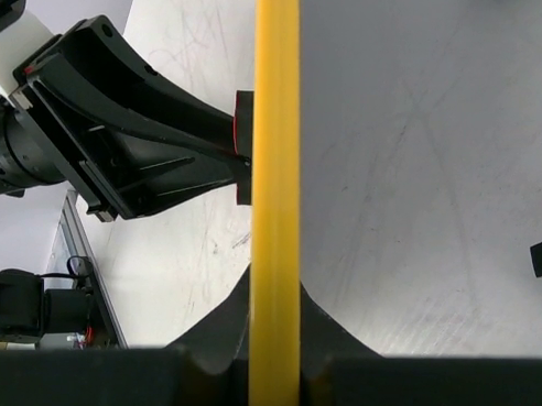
* **point (376, 321) vs point (50, 299) closest:** point (376, 321)
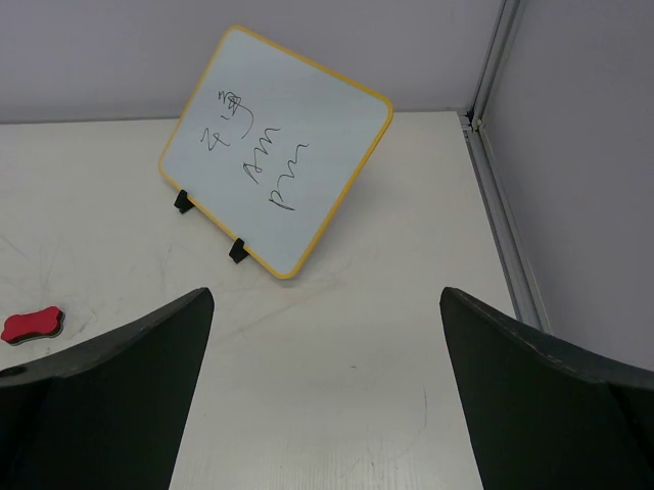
* **point (581, 183) vs point (559, 446) closest:** point (559, 446)
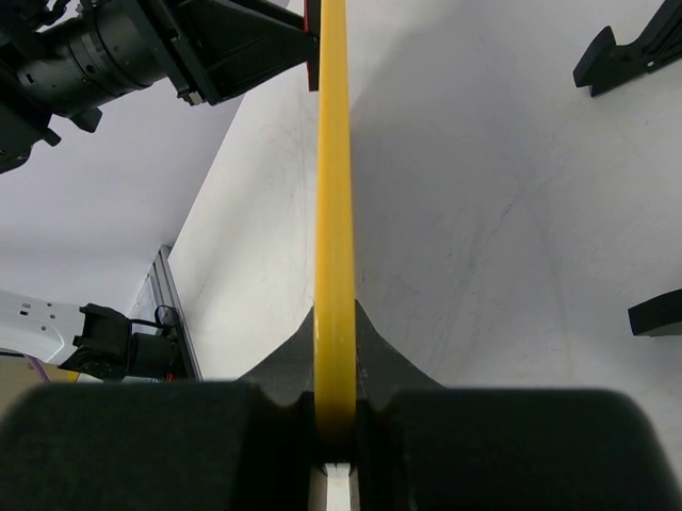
* **point (279, 367) vs point (439, 342) closest:** point (279, 367)
